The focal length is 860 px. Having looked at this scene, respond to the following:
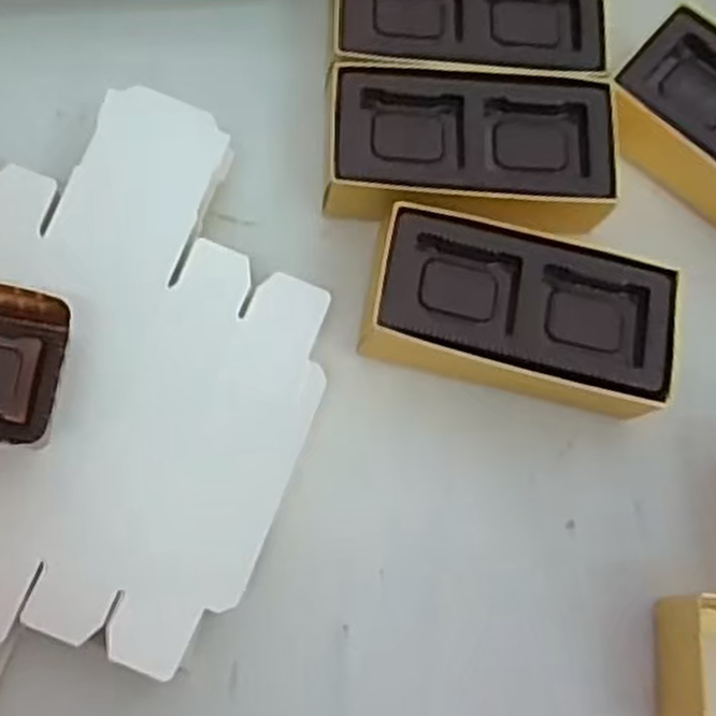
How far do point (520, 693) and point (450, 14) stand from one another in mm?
279

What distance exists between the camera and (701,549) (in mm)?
364

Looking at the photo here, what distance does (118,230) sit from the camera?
32.8 cm

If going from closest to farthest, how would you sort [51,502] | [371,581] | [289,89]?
[51,502] < [371,581] < [289,89]

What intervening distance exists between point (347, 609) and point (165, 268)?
0.487 feet

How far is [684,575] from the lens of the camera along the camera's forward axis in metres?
0.358

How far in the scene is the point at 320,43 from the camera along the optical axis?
37.3cm

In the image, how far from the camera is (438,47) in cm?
38.0

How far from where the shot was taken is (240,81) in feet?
1.226

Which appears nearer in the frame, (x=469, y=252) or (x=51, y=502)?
(x=51, y=502)

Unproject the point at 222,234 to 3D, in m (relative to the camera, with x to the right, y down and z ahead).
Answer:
(-0.058, -0.052, 0.363)

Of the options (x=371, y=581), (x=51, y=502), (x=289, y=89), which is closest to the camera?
(x=51, y=502)

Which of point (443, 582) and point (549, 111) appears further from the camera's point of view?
point (549, 111)

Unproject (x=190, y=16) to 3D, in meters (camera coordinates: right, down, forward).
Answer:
(-0.073, -0.148, 0.375)

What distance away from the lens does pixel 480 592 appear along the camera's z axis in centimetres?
33.9

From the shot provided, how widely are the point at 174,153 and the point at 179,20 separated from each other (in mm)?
77

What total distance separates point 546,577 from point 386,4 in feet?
0.808

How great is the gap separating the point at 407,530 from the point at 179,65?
22.1 centimetres

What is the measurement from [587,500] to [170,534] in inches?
6.50

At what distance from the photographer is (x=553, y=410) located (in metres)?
0.365

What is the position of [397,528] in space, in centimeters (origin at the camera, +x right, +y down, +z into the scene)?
(1.4, 6.7, 33.9)

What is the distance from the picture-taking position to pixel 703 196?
1.293ft

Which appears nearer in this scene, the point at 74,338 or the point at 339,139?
the point at 74,338
